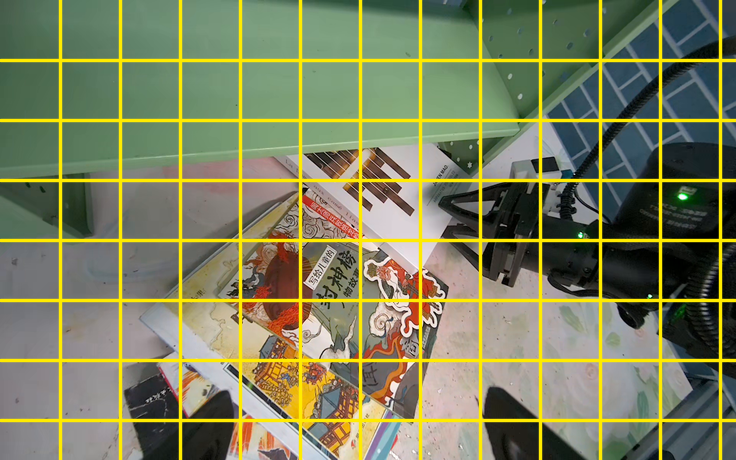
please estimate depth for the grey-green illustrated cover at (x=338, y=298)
29.4 centimeters
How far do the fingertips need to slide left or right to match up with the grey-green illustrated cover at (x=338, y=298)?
left: 1.9 centimeters
